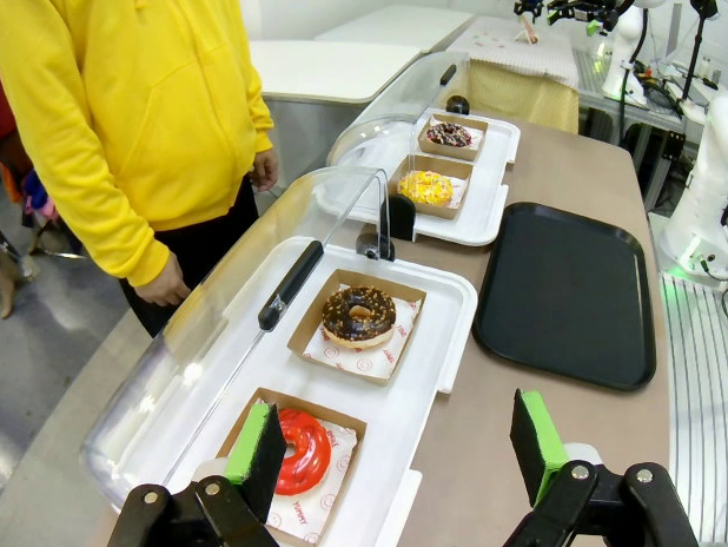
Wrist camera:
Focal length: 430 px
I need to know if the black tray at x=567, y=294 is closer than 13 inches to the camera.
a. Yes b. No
b
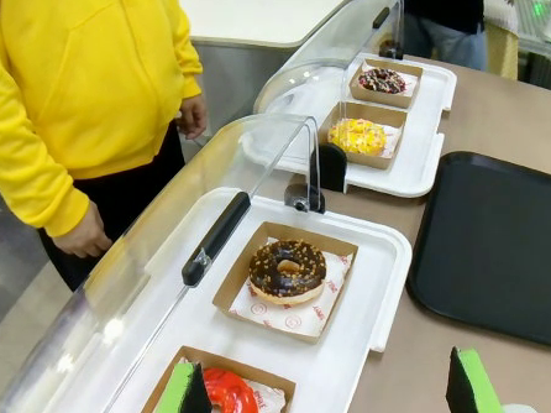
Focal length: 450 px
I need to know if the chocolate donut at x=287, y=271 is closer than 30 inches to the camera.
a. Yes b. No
a
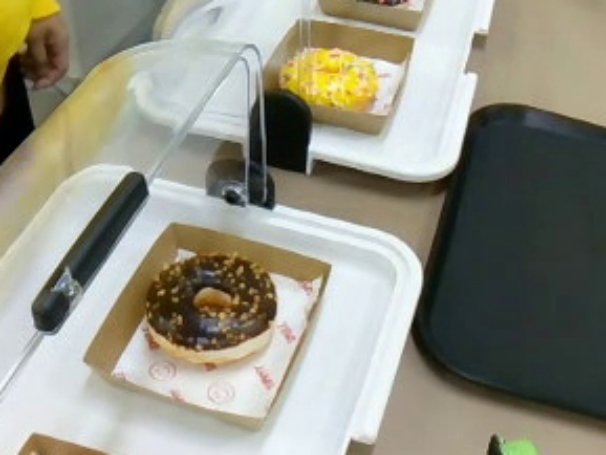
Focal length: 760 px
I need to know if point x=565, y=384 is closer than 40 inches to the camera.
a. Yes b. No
a
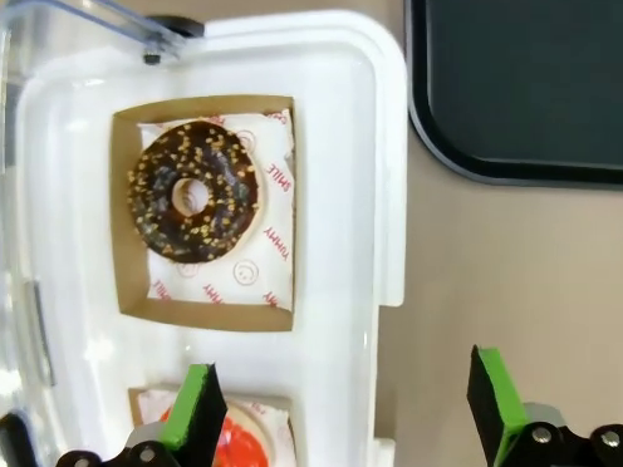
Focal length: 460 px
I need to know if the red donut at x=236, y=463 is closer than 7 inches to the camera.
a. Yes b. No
b
